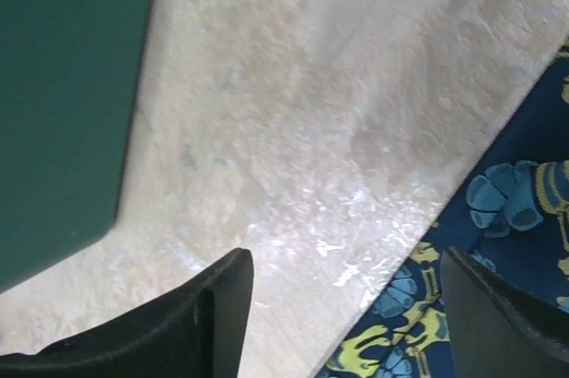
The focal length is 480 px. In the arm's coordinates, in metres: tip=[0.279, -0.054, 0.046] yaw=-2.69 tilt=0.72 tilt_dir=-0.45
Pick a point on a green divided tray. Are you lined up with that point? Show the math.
Green divided tray: pixel (12, 16)
Going straight down, the gripper lands at: (394, 219)
Offset right in the picture ≈ -0.099 m
Offset up in the picture ≈ 0.071 m
Picture right, in the arm's axes = (cos(yaw), sin(yaw)) = (cos(-2.69), sin(-2.69)) = (-0.900, -0.436)
Picture up, in the arm's axes = (-sin(yaw), cos(yaw)) = (0.436, -0.900)
Move = offset right × picture right + offset up × picture up = -0.099 × (-0.900, -0.436) + 0.071 × (0.436, -0.900) = (0.120, -0.021) m
Target = tip + move = (0.279, -0.054) + (0.120, -0.021) = (0.399, -0.075) m
Length of the move = √(0.120² + (-0.021)²) = 0.122 m
Lined up (within 0.02 m)? 0.122 ≥ 0.02, so no
